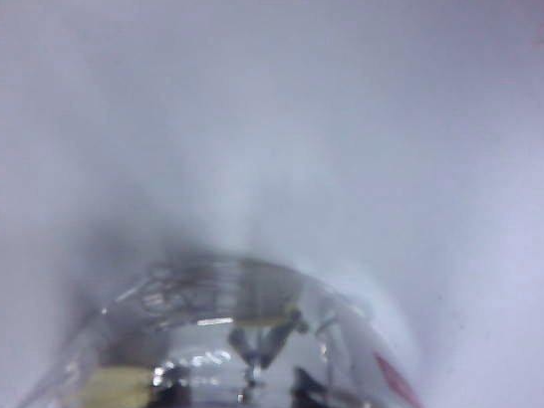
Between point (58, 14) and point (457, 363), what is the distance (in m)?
0.133

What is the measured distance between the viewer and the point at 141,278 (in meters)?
0.116

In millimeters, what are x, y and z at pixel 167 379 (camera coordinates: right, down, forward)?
(-23, 39, 100)

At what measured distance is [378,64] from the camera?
10.6 cm

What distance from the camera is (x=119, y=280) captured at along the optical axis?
11.6 centimetres

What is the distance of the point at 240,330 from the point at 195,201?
33 mm

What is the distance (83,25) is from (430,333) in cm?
11.5

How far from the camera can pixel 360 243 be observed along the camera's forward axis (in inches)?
4.54

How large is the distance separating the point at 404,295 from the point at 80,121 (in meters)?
0.091

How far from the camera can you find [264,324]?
10.7 cm

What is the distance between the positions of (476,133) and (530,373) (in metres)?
0.070

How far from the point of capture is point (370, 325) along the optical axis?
0.393ft

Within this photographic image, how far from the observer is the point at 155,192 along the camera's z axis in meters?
0.112

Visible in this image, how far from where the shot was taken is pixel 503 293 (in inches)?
4.69

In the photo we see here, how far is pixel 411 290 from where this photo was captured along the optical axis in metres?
0.118

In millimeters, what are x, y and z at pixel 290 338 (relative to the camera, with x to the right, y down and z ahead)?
(4, 32, 108)

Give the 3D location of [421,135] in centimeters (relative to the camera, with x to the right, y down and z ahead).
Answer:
(3.7, -1.7, 11.0)
